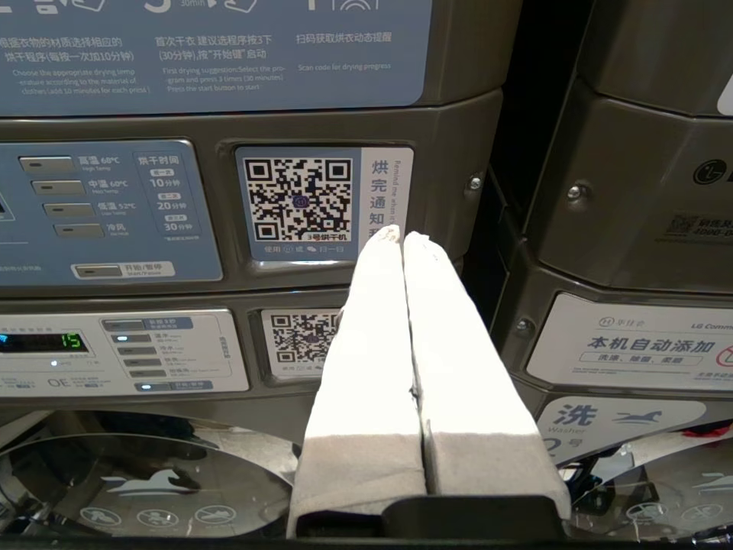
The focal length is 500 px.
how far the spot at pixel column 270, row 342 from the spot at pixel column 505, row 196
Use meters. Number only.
0.23
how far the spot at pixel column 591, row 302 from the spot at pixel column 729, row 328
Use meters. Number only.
0.12
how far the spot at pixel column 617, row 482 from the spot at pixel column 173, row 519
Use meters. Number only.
0.58
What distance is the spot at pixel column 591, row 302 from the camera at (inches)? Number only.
15
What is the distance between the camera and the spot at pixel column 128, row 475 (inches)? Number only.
23
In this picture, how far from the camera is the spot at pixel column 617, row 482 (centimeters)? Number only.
63
